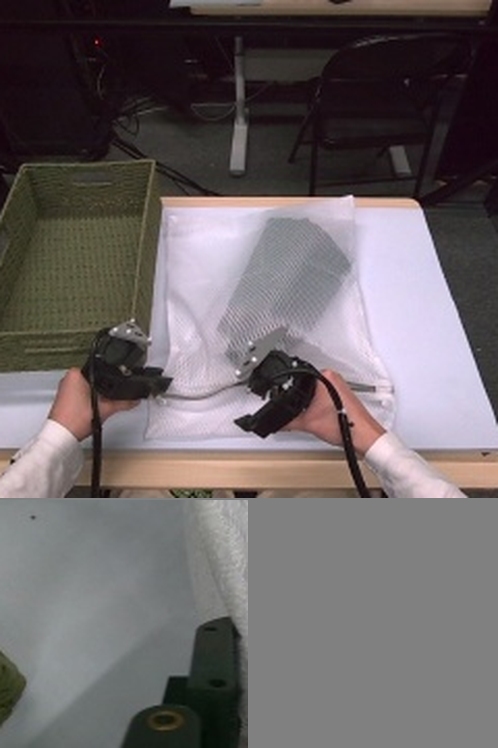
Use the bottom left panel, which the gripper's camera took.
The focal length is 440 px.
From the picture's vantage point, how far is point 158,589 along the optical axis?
141 millimetres

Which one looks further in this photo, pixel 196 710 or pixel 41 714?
pixel 41 714

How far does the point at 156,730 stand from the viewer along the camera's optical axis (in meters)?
0.069

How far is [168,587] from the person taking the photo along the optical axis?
5.57 inches

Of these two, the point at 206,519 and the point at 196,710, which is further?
the point at 206,519

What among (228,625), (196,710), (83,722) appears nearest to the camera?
(196,710)

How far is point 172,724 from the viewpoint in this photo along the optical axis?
7.0 cm

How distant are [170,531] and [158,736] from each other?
3.68 inches

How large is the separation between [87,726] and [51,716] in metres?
0.010

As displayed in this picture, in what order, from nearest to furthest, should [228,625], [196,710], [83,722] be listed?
1. [196,710]
2. [228,625]
3. [83,722]

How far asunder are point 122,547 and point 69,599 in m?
0.024

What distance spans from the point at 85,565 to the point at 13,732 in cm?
5.4

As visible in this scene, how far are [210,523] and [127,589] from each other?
0.044 metres

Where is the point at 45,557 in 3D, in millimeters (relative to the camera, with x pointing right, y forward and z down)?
(-23, 145, -20)

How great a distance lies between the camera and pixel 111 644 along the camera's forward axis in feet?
0.448

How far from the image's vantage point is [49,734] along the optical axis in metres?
0.129

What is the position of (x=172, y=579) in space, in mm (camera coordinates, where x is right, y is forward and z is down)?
(16, 142, -14)

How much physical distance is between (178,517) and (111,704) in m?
0.065

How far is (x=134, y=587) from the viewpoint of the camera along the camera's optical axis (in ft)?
0.464

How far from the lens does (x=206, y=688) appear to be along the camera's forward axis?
0.243 ft

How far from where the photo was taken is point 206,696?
0.074 metres

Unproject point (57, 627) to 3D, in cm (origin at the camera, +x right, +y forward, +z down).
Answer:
(-1.9, 13.8, 0.1)
